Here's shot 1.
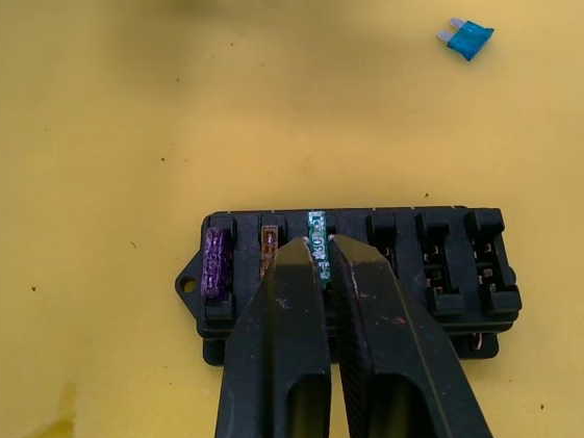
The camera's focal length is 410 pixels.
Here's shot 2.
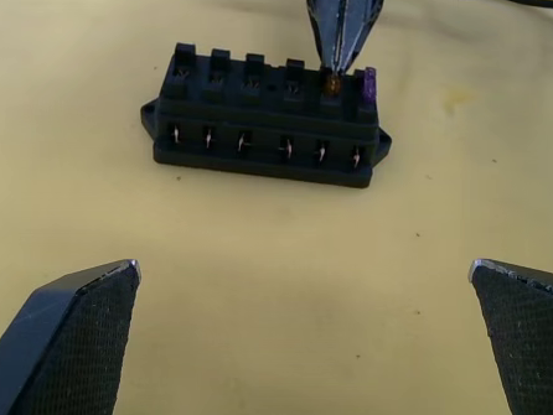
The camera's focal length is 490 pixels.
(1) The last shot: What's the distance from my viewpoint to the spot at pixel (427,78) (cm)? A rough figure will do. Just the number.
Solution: 27
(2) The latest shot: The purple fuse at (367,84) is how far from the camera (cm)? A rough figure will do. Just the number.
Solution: 21
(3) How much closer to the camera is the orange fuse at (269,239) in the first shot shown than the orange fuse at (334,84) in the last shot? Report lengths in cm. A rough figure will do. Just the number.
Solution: 8
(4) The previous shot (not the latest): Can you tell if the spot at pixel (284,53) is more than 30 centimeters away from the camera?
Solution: No
